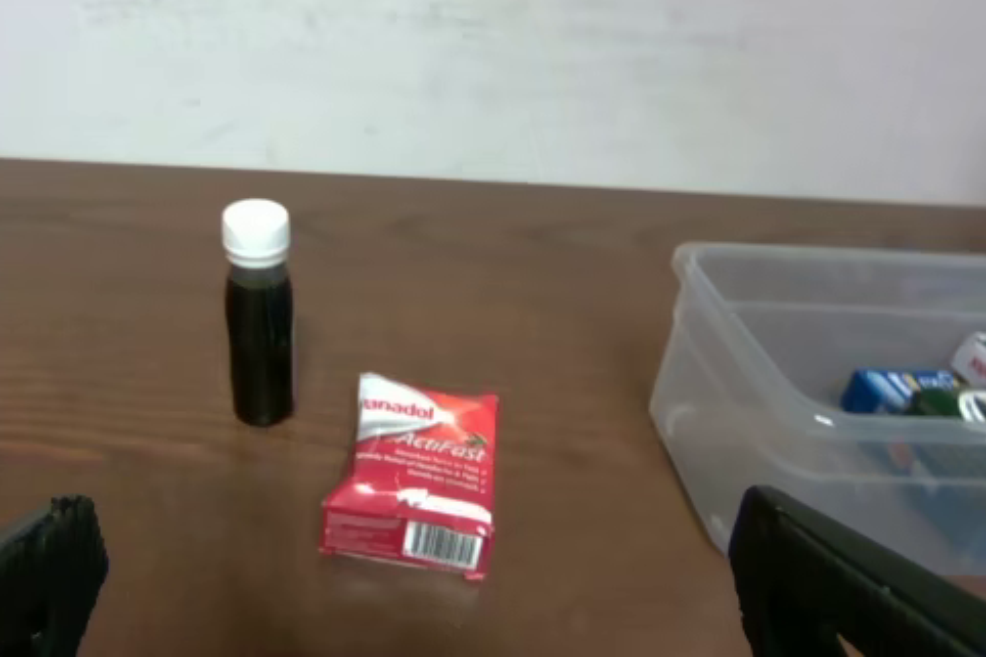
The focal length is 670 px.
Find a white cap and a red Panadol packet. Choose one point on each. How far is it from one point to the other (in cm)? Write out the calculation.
White cap: pixel (258, 236), depth ≈ 29.0 cm
Red Panadol packet: pixel (408, 510), depth ≈ 26.7 cm
Gap in the image plane ≈ 12.9 cm
Depth gap = 29.0 − 26.7 = 2.3 cm
Straight-line distance = √(gap in the image plane² + depth gap²) = √(12.9² + 2.3²) = 13.1 cm
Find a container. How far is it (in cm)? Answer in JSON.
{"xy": [794, 316], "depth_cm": 34.7}
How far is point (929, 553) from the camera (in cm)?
27.5
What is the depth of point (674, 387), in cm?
33.2
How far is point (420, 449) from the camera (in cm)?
28.8
